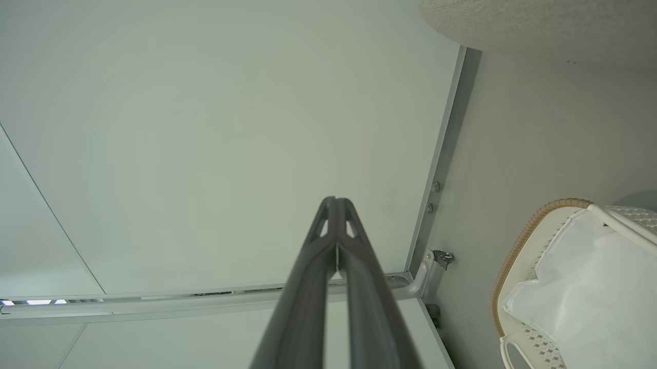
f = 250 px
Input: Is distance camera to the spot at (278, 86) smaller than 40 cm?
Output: No.
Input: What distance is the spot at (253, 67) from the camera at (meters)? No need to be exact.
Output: 0.60 m.
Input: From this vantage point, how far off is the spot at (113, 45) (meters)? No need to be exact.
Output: 0.54 m.
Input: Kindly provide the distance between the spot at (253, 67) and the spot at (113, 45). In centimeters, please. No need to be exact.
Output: 31 cm.
